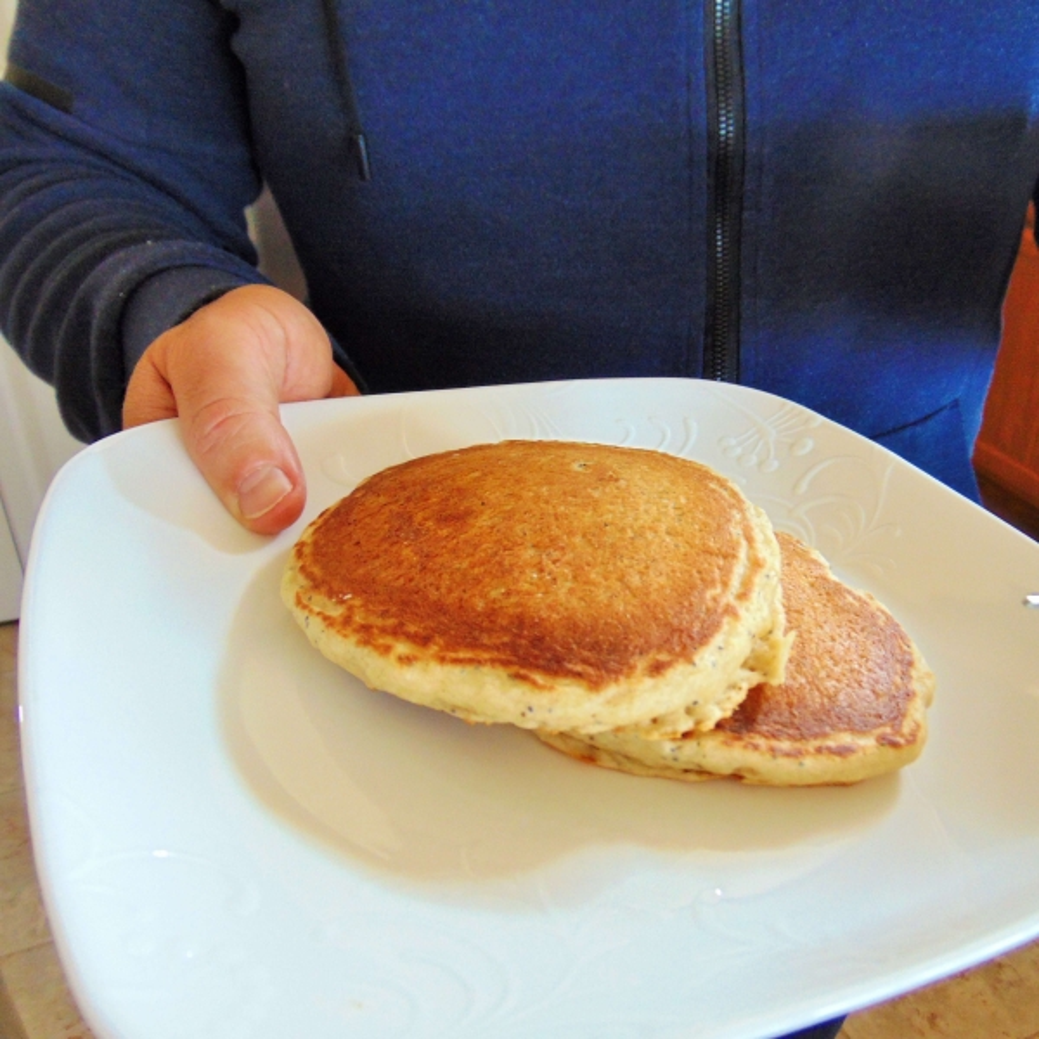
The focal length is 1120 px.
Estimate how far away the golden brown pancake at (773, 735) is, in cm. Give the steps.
Edge pixels: (541, 735), (927, 735)
True size ≈ 8.5 cm
Size in pixels = 927 − 541 = 386 px
Distance from the camera = focal length × true size ÷ size in pixels = 1120 × 8.5 ÷ 386 = 24.7 cm
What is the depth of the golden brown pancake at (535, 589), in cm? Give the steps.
Edge pixels: (284, 576), (784, 611)
True size ≈ 11.3 cm
Size in pixels = √((784 − 284)² + (611 − 576)²) = 501 px
Distance from the camera = focal length × true size ÷ size in pixels = 1120 × 11.3 ÷ 501 = 25.3 cm
